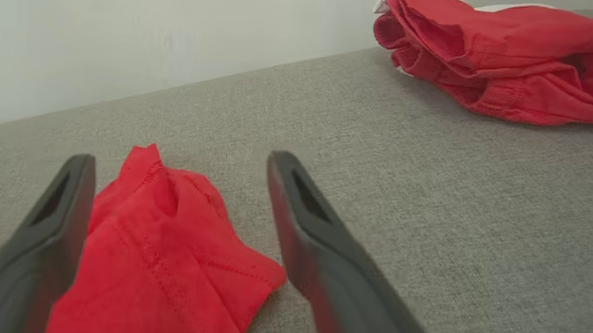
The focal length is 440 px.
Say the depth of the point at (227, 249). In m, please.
0.185 m
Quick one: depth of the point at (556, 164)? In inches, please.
9.7 in
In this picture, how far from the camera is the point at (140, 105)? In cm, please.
35.8 cm
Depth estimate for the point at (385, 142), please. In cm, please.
27.0 cm
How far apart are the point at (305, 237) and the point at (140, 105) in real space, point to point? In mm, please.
309 mm
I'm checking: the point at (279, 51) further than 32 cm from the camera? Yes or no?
yes
